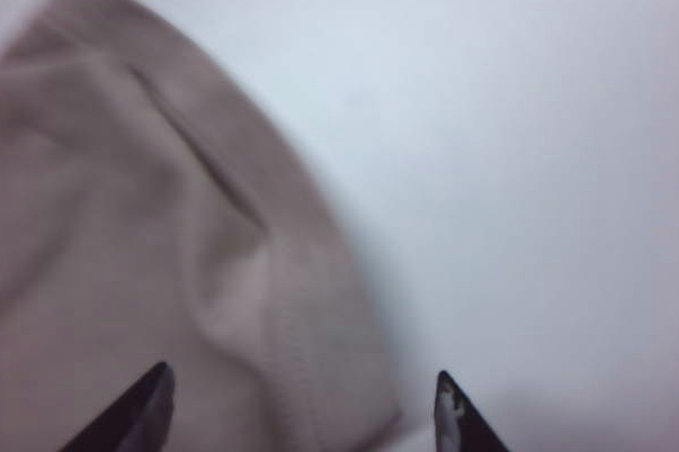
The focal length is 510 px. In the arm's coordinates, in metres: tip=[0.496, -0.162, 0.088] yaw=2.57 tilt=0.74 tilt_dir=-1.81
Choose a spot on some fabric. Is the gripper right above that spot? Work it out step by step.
Fabric: at (160, 229)
Where the gripper would land: (372, 337)
Gap right in the picture ≈ -0.074 m
Gap up in the picture ≈ 0.030 m
Picture right, in the arm's axes = (cos(yaw), sin(yaw)) = (cos(2.57), sin(2.57)) = (-0.841, 0.541)
Picture up, in the arm's axes = (-sin(yaw), cos(yaw)) = (-0.541, -0.841)
Move = gap right * picture right + gap up * picture up = -0.074 * (-0.841, 0.541) + 0.030 * (-0.541, -0.841) = (0.046, -0.065) m
New position = tip + move = (0.496, -0.162) + (0.046, -0.065) = (0.542, -0.227) m
Length of the move = sqrt(0.046^2 + (-0.065)^2) = 0.080 m
Lined up (within 0.02 m)? 0.080 >= 0.02, so no
